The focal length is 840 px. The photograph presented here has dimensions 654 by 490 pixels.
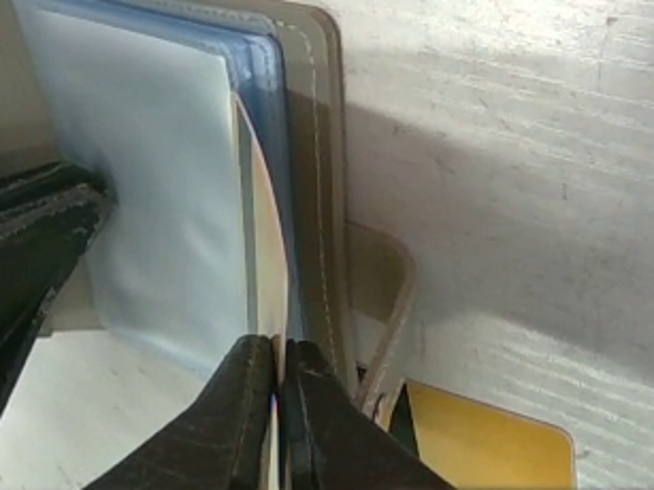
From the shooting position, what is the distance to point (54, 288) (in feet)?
0.659

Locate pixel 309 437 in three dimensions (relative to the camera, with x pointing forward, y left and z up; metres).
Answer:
(0.095, 0.002, -0.022)

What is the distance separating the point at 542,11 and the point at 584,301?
0.048 meters

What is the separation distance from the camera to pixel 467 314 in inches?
6.12

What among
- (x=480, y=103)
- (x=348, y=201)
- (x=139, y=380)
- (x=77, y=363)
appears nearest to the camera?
(x=480, y=103)

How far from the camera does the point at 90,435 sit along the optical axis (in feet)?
1.015

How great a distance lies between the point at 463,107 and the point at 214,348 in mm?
98

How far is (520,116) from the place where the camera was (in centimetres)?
12.7

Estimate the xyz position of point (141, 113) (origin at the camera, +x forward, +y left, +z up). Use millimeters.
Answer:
(173, 38, 27)

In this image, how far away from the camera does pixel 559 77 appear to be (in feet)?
0.394

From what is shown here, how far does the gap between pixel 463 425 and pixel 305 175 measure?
61 mm

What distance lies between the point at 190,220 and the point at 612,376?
3.59 inches

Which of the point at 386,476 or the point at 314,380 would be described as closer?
the point at 386,476

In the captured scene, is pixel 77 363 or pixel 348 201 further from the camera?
pixel 77 363

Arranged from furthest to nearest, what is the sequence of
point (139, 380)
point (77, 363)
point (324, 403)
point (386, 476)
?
point (77, 363), point (139, 380), point (324, 403), point (386, 476)

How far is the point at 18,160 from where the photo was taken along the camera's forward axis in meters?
0.201

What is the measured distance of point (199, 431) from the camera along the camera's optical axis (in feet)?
0.317

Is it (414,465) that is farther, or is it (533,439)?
(533,439)

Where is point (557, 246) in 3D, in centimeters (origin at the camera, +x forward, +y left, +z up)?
(13.6, -3.7, 0.0)

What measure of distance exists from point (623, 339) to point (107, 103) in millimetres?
113

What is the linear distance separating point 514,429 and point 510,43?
7.7 cm

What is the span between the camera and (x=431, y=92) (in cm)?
13.5

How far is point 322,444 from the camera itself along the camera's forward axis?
93mm
